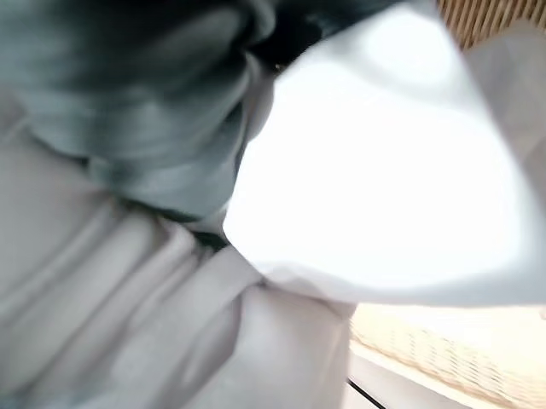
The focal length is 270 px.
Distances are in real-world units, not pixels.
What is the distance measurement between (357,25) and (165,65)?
1.97 inches

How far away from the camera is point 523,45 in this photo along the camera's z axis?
0.127 m

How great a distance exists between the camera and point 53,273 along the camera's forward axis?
0.089 metres

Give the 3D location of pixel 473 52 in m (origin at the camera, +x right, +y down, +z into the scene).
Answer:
(0.116, -0.090, 0.146)

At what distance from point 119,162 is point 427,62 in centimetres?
8.9

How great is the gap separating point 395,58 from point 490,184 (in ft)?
0.146

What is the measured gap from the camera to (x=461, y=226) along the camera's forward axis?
91 millimetres

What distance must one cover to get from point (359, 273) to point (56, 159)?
0.349 ft

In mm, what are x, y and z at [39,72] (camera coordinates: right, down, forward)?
(-45, -30, 55)

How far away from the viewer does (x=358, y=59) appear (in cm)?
7.4

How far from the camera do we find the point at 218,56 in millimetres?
63

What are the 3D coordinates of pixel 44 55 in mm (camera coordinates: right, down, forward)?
(-42, -31, 52)

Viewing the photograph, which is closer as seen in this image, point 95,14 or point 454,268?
point 95,14

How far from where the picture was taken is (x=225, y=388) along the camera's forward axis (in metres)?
0.088

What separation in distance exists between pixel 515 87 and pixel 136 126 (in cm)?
19.5

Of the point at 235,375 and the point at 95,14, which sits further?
the point at 235,375

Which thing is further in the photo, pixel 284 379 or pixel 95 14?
pixel 284 379

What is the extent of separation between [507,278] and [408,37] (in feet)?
0.280

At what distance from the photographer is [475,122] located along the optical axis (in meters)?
0.074

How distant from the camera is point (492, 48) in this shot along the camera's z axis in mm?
138

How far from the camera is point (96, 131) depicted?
0.071 meters
